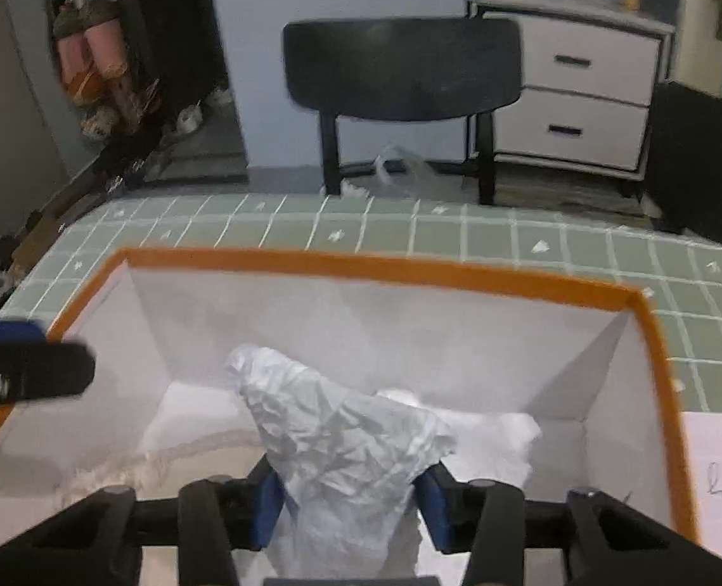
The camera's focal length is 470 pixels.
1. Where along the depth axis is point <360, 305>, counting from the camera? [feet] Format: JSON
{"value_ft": 0.8}
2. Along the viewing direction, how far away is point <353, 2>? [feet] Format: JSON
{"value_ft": 4.8}
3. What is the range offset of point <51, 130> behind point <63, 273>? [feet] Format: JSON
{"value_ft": 5.4}
